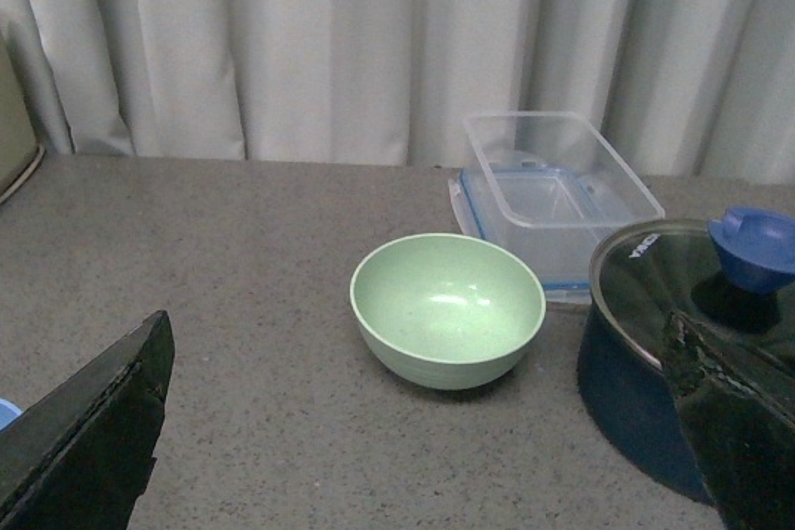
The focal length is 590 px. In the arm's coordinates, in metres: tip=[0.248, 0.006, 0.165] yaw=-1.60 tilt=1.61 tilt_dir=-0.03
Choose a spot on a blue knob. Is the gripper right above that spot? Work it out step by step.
Blue knob: pixel (767, 241)
Spot straight below the gripper: below the image
Error right in the image ≈ 0.223 m
Error up in the image ≈ 0.205 m
Image right, in the arm's axes = (cos(yaw), sin(yaw)) = (cos(-1.60), sin(-1.60)) = (-0.029, -1.000)
Image up, in the arm's axes = (-sin(yaw), cos(yaw)) = (1.000, -0.029)
Move = error right * image right + error up * image up = 0.223 * (-0.029, -1.000) + 0.205 * (1.000, -0.029) = (0.199, -0.229) m
New position = tip + move = (0.248, 0.006) + (0.199, -0.229) = (0.447, -0.223) m
Distance to move = sqrt(0.199^2 + (-0.229)^2) = 0.303 m
Lined up (within 0.02 m)? 0.303 >= 0.02, so no
